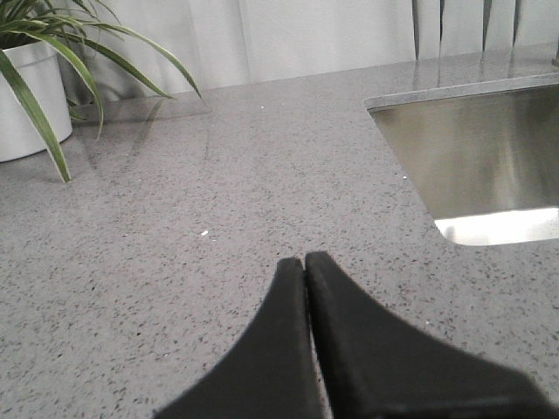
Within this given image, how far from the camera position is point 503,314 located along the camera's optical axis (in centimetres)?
22.5

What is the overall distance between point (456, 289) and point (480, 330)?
0.099ft

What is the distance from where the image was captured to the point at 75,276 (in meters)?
0.299

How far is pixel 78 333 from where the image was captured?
24.8 cm

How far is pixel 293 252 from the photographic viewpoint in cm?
29.3

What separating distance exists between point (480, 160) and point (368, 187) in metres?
0.295

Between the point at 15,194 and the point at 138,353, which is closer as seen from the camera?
the point at 138,353

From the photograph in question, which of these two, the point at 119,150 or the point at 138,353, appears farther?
the point at 119,150

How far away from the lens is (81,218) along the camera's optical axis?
0.374 m

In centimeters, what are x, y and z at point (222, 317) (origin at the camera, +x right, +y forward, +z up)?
(-2.8, 24.7, -7.2)

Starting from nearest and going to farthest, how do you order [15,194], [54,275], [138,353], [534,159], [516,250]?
1. [138,353]
2. [516,250]
3. [54,275]
4. [15,194]
5. [534,159]

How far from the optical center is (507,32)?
27.12 inches

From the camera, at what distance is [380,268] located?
0.268 metres

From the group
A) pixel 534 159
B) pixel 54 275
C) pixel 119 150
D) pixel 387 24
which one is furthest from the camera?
pixel 387 24

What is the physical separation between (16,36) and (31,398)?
422 mm

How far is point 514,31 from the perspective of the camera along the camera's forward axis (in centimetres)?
69.3

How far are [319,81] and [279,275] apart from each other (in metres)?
0.634

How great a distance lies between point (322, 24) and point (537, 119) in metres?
0.335

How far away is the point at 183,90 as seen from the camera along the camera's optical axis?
29.10 inches

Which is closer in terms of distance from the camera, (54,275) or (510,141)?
(54,275)

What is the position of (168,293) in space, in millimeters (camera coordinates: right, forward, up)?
(-64, 271, -64)

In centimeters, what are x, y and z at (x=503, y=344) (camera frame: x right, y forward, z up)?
(11.2, 21.0, -7.4)

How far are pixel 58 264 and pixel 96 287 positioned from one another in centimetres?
5.0
